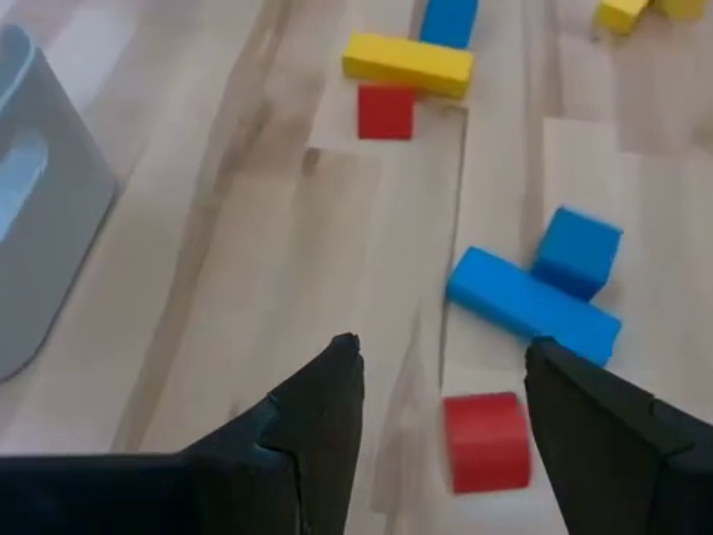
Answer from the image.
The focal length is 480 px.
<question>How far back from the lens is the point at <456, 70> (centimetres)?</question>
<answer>27.2cm</answer>
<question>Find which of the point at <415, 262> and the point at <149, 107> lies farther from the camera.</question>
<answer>The point at <149, 107></answer>
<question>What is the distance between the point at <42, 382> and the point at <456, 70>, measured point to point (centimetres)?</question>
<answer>25.8cm</answer>
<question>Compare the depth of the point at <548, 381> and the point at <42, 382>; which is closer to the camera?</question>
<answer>The point at <548, 381></answer>
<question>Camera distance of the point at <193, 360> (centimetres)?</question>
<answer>21.9cm</answer>
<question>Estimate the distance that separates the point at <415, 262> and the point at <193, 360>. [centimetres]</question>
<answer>11.0cm</answer>
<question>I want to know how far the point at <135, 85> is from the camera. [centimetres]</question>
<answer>30.1cm</answer>
